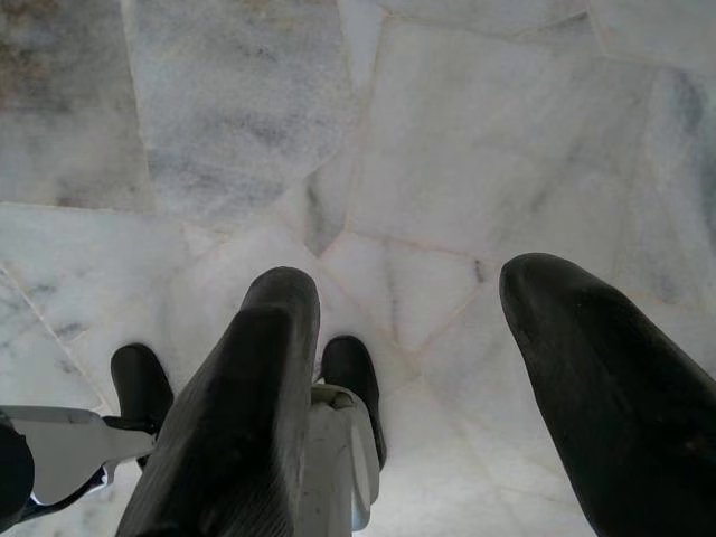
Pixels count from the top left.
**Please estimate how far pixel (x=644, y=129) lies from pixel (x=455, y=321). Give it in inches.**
15.1 inches or so.

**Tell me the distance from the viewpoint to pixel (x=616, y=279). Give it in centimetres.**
About 63.8 centimetres.

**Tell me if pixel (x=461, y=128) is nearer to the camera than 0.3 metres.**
no

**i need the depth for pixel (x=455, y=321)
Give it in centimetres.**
Maybe 64.2 centimetres.

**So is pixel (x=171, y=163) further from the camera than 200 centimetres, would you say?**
no

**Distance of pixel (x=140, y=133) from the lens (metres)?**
Depth: 0.660 metres.

